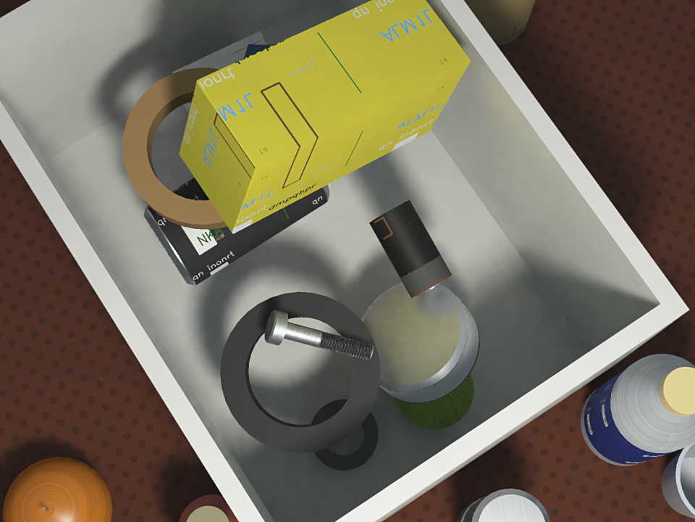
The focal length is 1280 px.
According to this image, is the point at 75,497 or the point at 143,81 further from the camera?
the point at 143,81

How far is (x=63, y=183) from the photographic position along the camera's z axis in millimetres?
1033

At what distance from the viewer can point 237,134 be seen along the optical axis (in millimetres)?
758

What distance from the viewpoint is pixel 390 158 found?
1.040m

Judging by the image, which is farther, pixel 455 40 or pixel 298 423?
pixel 298 423

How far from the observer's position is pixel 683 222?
1032 mm

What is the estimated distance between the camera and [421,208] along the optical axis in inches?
40.56

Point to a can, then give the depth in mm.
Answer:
(422, 342), 905 mm

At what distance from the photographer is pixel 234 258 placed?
918 millimetres

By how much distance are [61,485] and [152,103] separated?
0.913 ft

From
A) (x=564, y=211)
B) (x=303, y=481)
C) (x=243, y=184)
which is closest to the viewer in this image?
(x=243, y=184)

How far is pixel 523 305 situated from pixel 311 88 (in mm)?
313

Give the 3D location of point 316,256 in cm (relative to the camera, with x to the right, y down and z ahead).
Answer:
(-2.4, -0.4, 102.1)

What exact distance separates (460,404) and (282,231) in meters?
0.204

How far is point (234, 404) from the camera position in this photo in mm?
886

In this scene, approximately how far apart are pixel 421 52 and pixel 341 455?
0.321 m

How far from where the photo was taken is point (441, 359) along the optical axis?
894 mm

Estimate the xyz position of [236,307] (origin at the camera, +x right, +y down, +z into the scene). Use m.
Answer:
(-0.087, 0.036, 1.011)
